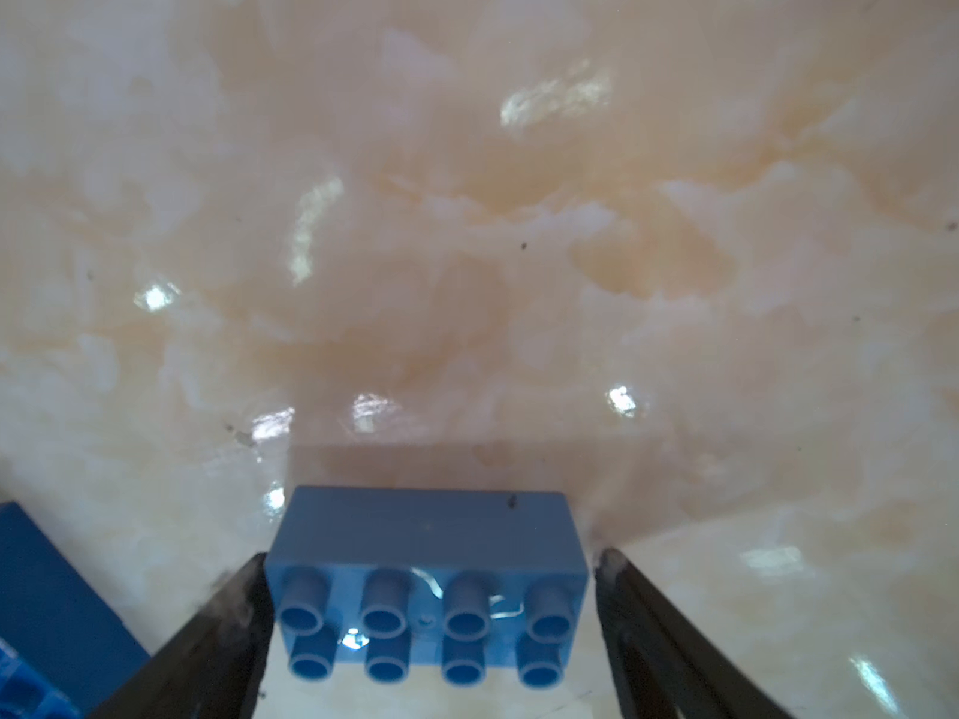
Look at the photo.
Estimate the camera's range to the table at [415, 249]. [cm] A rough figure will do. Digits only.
7
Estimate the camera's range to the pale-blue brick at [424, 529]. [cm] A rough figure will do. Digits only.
8
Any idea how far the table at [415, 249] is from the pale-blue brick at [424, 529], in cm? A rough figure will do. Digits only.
5
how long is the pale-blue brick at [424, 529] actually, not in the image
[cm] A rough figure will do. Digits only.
6
